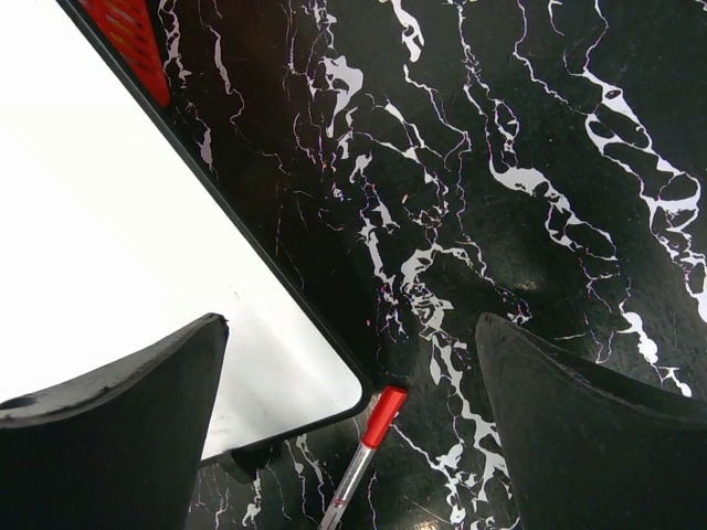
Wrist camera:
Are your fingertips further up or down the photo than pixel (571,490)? up
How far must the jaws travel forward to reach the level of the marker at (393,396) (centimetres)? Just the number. 3.3
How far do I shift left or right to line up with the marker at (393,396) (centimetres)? right: 2.4
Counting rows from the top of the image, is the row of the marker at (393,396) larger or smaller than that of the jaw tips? larger
